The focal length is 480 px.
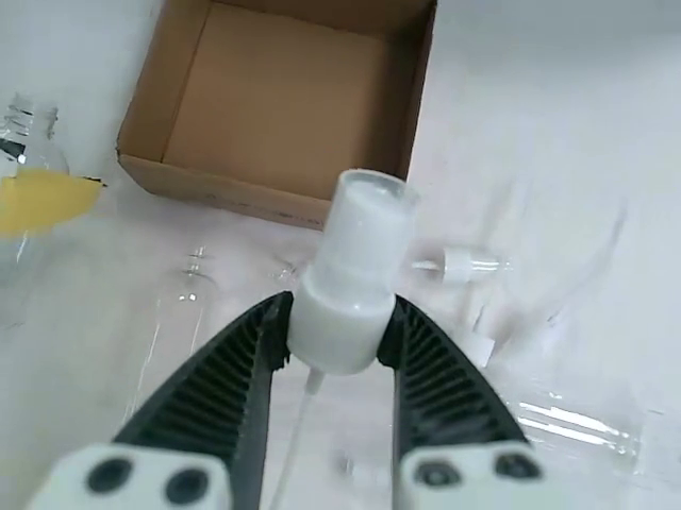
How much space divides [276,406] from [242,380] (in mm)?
189

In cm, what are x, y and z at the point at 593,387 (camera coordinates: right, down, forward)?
(15.0, 8.1, 29.6)

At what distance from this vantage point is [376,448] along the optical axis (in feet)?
0.916

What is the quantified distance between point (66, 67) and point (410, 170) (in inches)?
9.49

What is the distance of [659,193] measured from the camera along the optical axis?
33.2 cm

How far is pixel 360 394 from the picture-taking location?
28.5cm

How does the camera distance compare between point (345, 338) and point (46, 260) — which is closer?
point (345, 338)

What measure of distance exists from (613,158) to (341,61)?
0.664ft

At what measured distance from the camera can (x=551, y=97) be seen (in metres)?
0.346

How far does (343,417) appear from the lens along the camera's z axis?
282 millimetres

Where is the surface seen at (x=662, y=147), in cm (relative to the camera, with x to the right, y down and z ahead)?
(22.3, -7.7, 34.2)

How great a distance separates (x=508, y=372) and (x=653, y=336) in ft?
0.332

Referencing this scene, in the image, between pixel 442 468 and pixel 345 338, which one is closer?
pixel 442 468

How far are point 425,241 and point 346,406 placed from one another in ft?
0.374

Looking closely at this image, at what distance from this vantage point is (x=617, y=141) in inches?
13.41

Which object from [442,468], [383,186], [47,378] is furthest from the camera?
[47,378]

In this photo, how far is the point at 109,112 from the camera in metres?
0.317

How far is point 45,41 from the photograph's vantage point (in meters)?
0.326

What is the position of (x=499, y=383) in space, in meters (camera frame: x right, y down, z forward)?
(0.091, 0.077, 0.291)

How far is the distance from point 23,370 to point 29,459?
0.049 m

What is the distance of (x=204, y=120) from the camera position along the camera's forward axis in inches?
12.63

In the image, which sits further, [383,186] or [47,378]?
[47,378]

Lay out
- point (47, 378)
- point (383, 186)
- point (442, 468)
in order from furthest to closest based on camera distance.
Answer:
point (47, 378), point (383, 186), point (442, 468)
